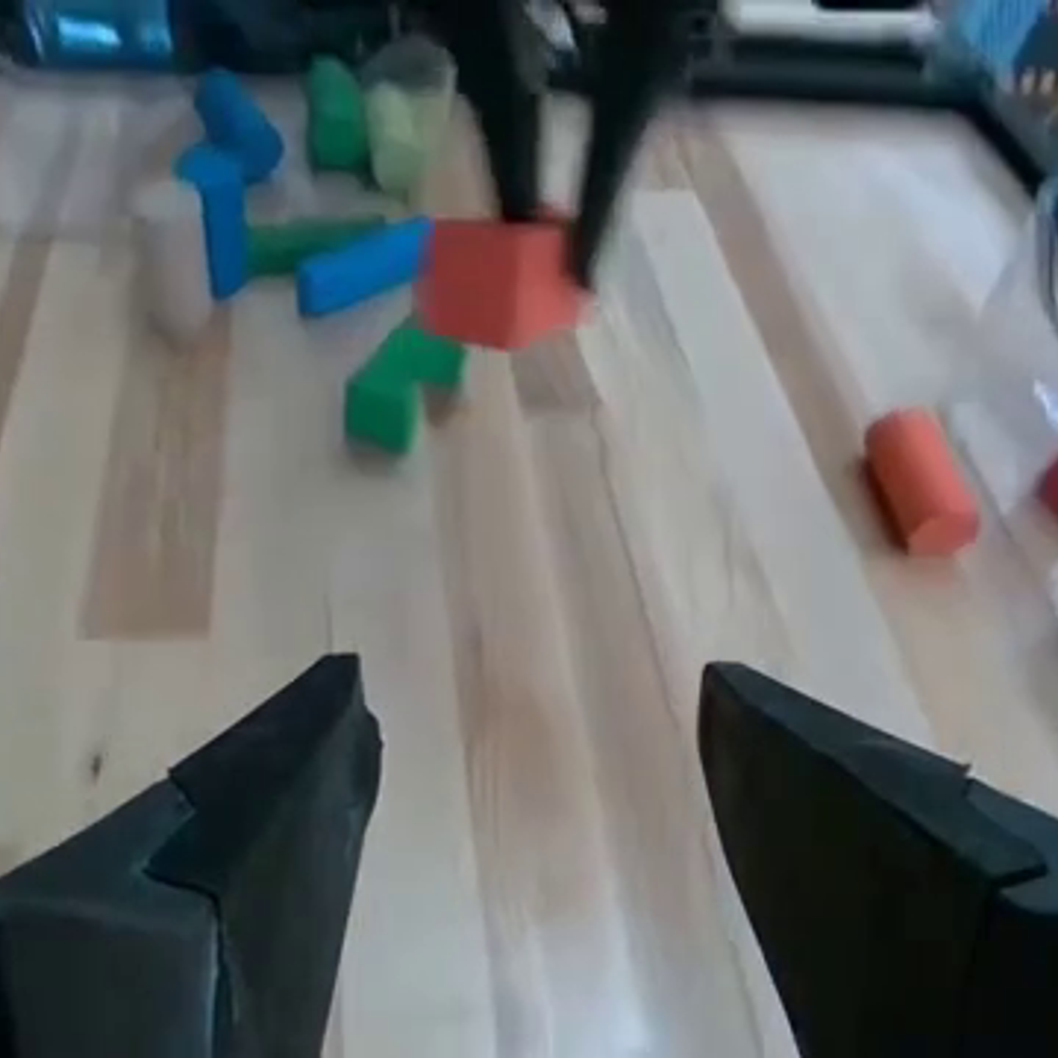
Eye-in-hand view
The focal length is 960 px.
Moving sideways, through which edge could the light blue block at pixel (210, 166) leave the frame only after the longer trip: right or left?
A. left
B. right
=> B
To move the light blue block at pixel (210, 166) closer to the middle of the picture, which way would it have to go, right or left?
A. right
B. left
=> A
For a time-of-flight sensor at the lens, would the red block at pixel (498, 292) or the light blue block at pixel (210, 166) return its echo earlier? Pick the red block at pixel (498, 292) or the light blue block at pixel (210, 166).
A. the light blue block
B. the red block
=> B
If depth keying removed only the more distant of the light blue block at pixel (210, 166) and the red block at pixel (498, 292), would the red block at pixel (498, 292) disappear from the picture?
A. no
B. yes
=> A
